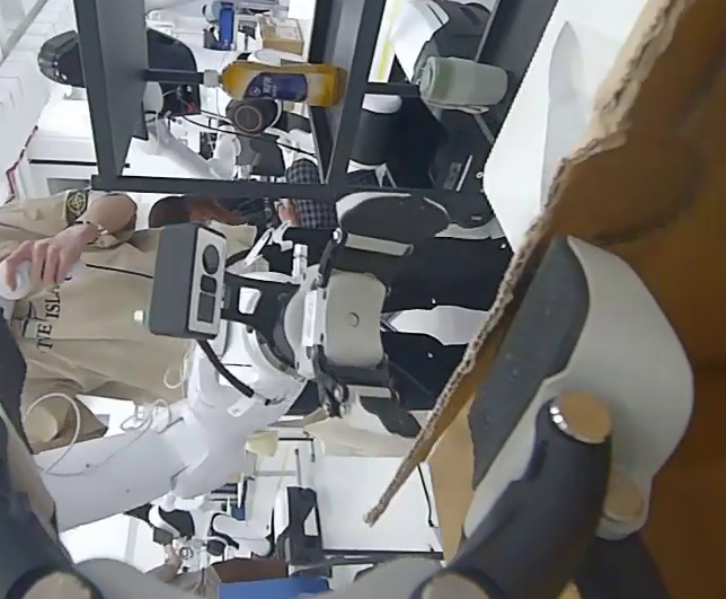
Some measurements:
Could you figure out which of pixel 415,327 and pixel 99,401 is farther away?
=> Pixel 415,327 is deeper.
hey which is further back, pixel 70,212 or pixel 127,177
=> It's pixel 70,212.
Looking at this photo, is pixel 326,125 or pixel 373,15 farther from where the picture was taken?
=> I think pixel 326,125.
